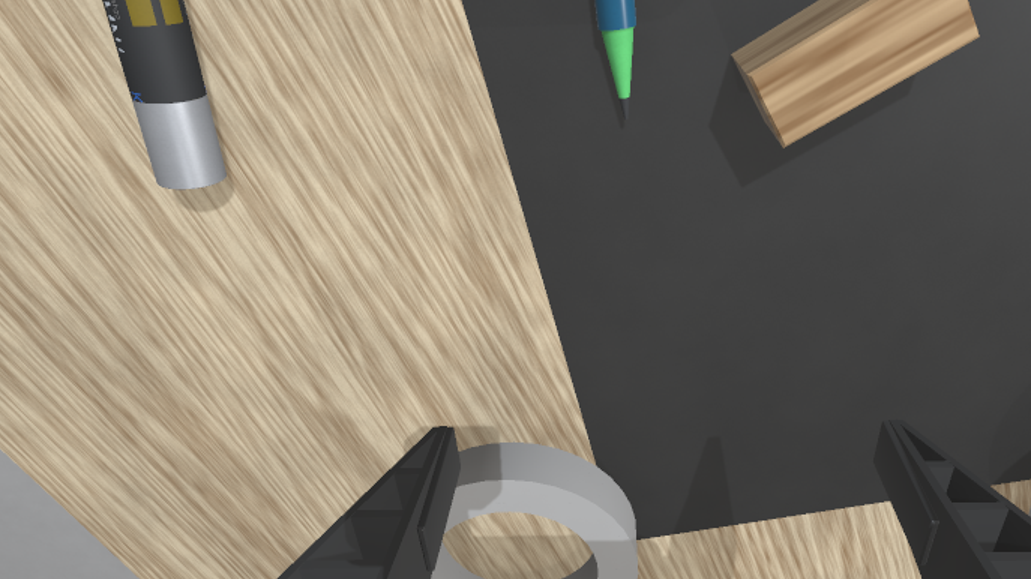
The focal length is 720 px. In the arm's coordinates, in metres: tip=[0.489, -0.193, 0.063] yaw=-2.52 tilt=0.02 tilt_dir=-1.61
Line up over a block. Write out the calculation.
Block: pixel (853, 48)
Where the gripper would land: (643, 244)
Error right in the image ≈ 0.057 m
Error up in the image ≈ 0.073 m
Image right, in the arm's axes = (cos(yaw), sin(yaw)) = (cos(-2.52), sin(-2.52)) = (-0.813, -0.582)
Image up, in the arm's axes = (-sin(yaw), cos(yaw)) = (0.582, -0.813)
Move = error right * image right + error up * image up = 0.057 * (-0.813, -0.582) + 0.073 * (0.582, -0.813) = (-0.004, -0.093) m
Target = tip + move = (0.489, -0.193) + (-0.004, -0.093) = (0.485, -0.286) m
Length of the move = sqrt((-0.004)^2 + (-0.093)^2) = 0.093 m
Already lined up (within 0.02 m)? 0.093 >= 0.02, so no
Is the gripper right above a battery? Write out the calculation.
Battery: pixel (164, 78)
Where the gripper would land: (643, 244)
Error right in the image ≈ -0.146 m
Error up in the image ≈ 0.066 m
Image right, in the arm's axes = (cos(yaw), sin(yaw)) = (cos(-2.52), sin(-2.52)) = (-0.813, -0.582)
Image up, in the arm's axes = (-sin(yaw), cos(yaw)) = (0.582, -0.813)
Move = error right * image right + error up * image up = -0.146 * (-0.813, -0.582) + 0.066 * (0.582, -0.813) = (0.157, 0.031) m
Target = tip + move = (0.489, -0.193) + (0.157, 0.031) = (0.646, -0.162) m
Length of the move = sqrt(0.157^2 + 0.031^2) = 0.160 m
Lined up (within 0.02 m)? 0.160 >= 0.02, so no
